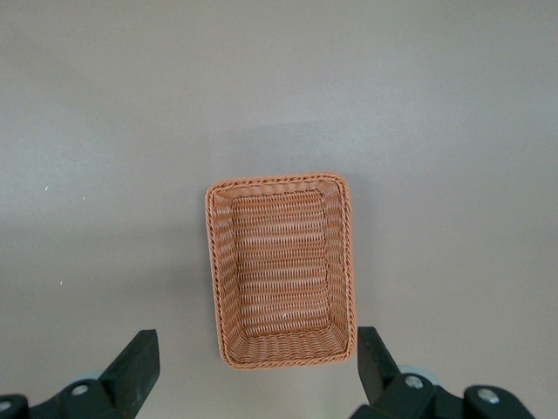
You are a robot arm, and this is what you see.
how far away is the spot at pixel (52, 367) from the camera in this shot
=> 66.5 centimetres
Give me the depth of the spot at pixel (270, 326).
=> 65.1 centimetres
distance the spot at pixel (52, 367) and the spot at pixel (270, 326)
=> 44.4 centimetres
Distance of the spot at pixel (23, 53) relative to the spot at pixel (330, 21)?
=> 55.1 centimetres
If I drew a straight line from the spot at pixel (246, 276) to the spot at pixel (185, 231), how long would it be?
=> 14.2 centimetres
